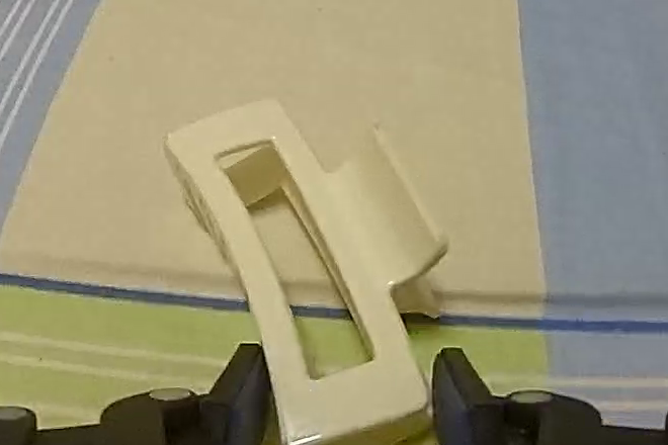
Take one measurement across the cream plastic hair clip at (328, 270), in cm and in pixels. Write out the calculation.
Physical span ≈ 4.3 cm
Edge pixels: (249, 302), (436, 227)
Span in the image = √((436 - 249)² + (302 - 227)²) = 201 px
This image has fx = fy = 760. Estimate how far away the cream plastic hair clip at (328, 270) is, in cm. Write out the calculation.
Distance = focal length · physical span / span in the image = 760 · 4.3 / 201 = 16.3 cm
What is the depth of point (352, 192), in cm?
17.4
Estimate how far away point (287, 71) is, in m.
0.23
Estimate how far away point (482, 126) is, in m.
0.23
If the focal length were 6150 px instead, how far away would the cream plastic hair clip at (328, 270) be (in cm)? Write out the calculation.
Distance = focal length · physical span / span in the image = 6150 · 4.3 / 201 = 131.6 cm
